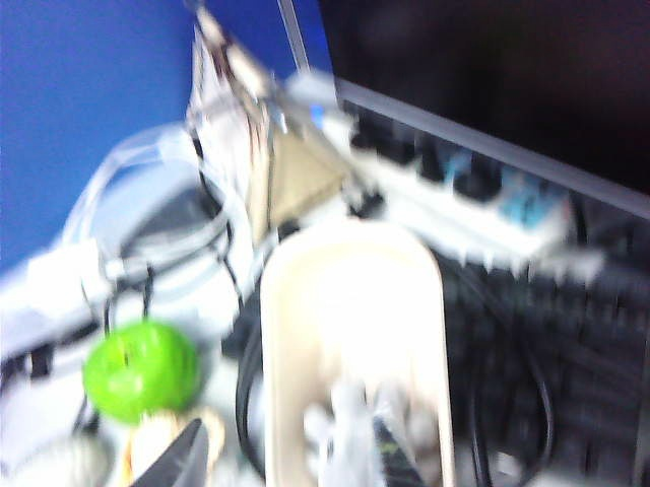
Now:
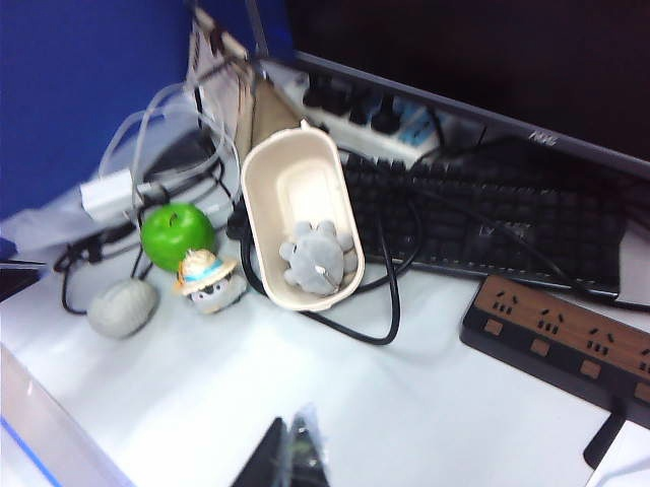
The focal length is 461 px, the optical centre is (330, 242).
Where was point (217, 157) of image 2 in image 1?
[225, 220]
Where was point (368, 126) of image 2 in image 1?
[448, 185]
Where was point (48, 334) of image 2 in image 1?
out of view
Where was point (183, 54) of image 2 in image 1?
[186, 72]
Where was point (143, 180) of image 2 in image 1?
[120, 252]
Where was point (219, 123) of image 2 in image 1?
[227, 176]
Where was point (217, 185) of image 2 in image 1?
[220, 265]
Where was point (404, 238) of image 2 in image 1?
[520, 425]
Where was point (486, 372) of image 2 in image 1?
out of view
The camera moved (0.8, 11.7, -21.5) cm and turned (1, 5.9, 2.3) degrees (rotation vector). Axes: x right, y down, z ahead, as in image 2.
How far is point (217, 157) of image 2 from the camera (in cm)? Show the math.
Same point in image 1: (225, 220)
Lens distortion: small
Without the rotation = (225, 220) rotated by (-1, -5.9, -2.3) degrees = (173, 233)
Parallax in y = 233 - 157 = 76 px
Pixels from centre = 233 - 242 = -9 px
Depth = (focal length * move down - pixels from centre * move ahead) / parallax = (461 * 11.7 - (-9) * (-21.5)) / 76 = (5393.7 - 193.5) / 76 = 5200.2 / 76 = 68.4 cm
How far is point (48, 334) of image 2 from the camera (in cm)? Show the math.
Same point in image 1: out of view, so can't triangulate
Depth by eye: about 53.6 cm
